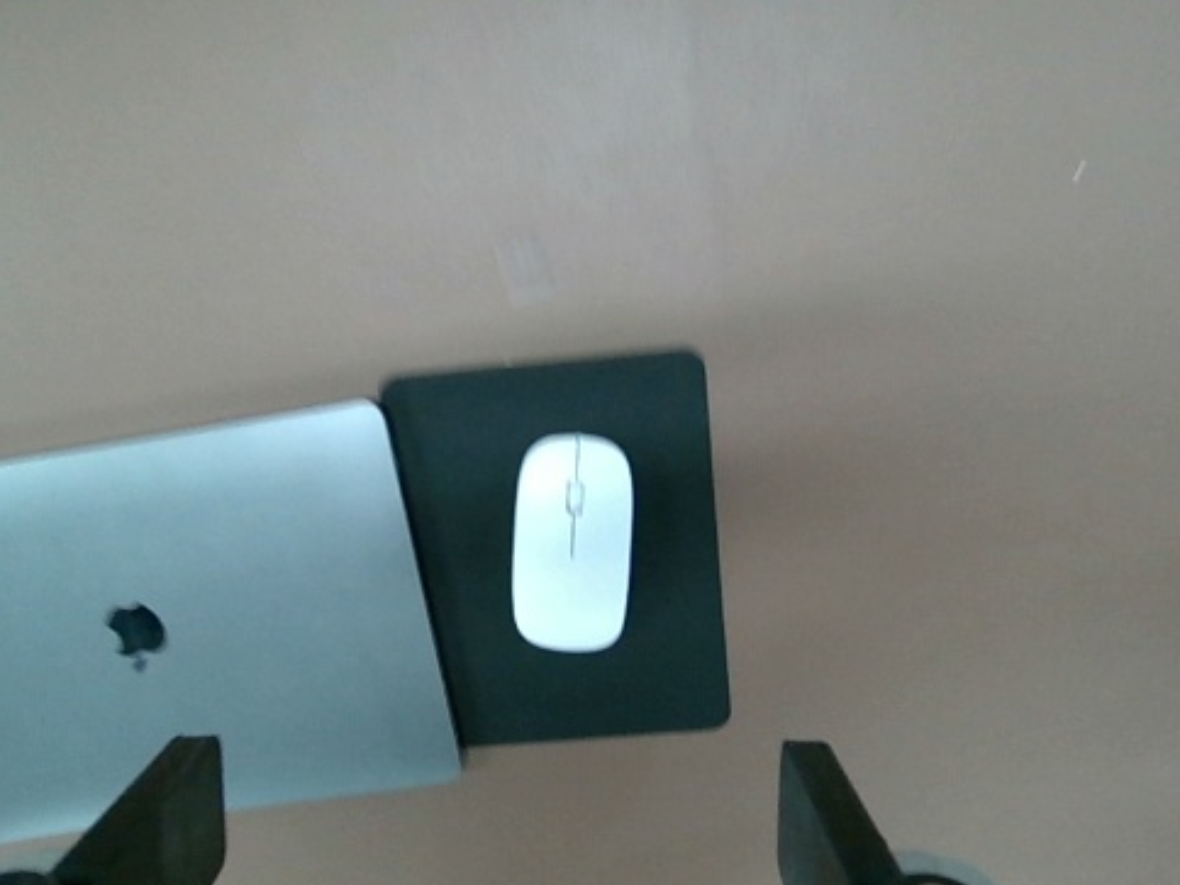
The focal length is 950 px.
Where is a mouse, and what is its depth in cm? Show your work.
Pixel: (574, 479)
Endpoints: (572, 432), (572, 652)
Apparent size = 652 − 432 = 220 px
Physical size ≈ 11.5 cm
Distance from the camera = focal length × physical size / apparent size = 950 × 11.5 / 220 = 49.7 cm
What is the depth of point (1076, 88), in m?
0.432
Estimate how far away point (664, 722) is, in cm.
50.4
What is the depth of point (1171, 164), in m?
0.437
